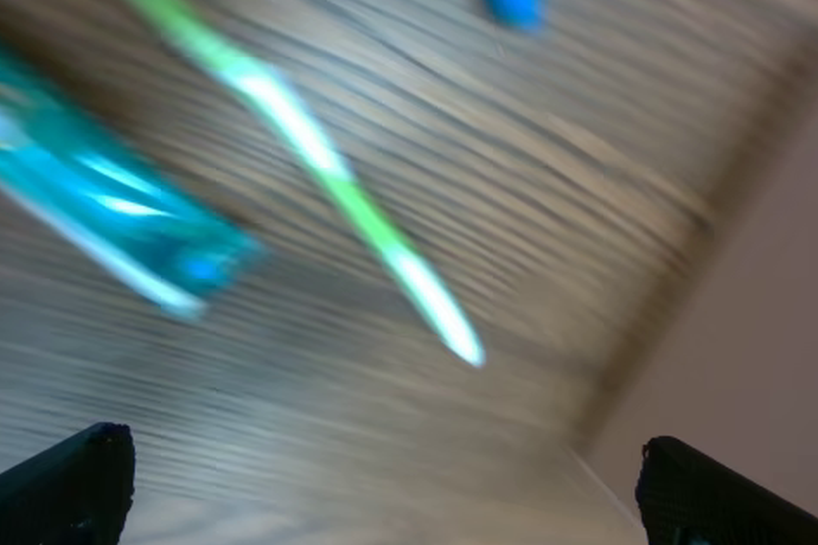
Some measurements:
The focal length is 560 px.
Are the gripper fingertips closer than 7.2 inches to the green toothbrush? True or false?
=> true
